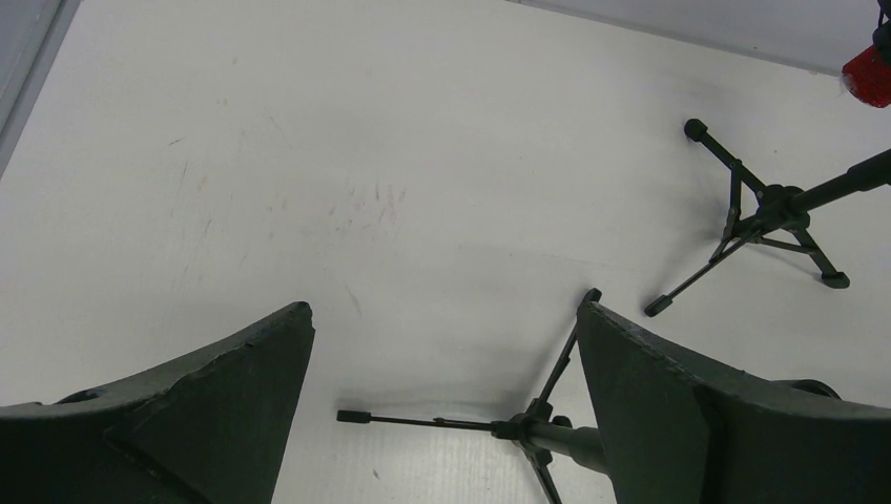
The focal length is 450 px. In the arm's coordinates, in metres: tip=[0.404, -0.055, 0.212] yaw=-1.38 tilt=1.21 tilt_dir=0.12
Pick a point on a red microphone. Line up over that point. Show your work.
Red microphone: at (867, 68)
Where the gripper would land: (404, 366)
Offset right in the picture ≈ 0.281 m
Offset up in the picture ≈ 0.179 m
Picture right, in the arm's axes = (cos(yaw), sin(yaw)) = (cos(-1.38), sin(-1.38)) = (0.190, -0.982)
Picture up, in the arm's axes = (-sin(yaw), cos(yaw)) = (0.982, 0.190)
Move = offset right · picture right + offset up · picture up = 0.281 · (0.190, -0.982) + 0.179 · (0.982, 0.190) = (0.229, -0.242) m
Target = tip + move = (0.404, -0.055) + (0.229, -0.242) = (0.633, -0.297) m
Distance to move = √(0.229² + (-0.242)²) = 0.333 m
Lined up already (within 0.02 m)? 0.333 ≥ 0.02, so no
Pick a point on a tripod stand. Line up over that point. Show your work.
Tripod stand: at (787, 202)
Where the gripper would land: (404, 366)
Offset right in the picture ≈ 0.274 m
Offset up in the picture ≈ 0.116 m
Picture right, in the arm's axes = (cos(yaw), sin(yaw)) = (cos(-1.38), sin(-1.38)) = (0.190, -0.982)
Picture up, in the arm's axes = (-sin(yaw), cos(yaw)) = (0.982, 0.190)
Move = offset right · picture right + offset up · picture up = 0.274 · (0.190, -0.982) + 0.116 · (0.982, 0.190) = (0.166, -0.247) m
Target = tip + move = (0.404, -0.055) + (0.166, -0.247) = (0.570, -0.302) m
Distance to move = √(0.166² + (-0.247)²) = 0.298 m
Lined up already (within 0.02 m)? 0.298 ≥ 0.02, so no
